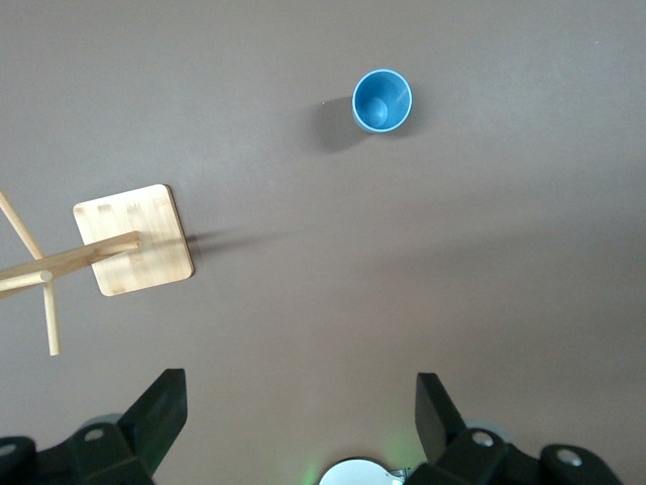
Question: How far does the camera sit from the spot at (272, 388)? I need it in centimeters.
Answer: About 69.3 cm.

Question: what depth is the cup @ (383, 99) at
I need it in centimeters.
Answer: About 60.0 cm.

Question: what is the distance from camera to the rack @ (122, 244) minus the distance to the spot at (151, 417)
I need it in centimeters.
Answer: About 42.2 cm.

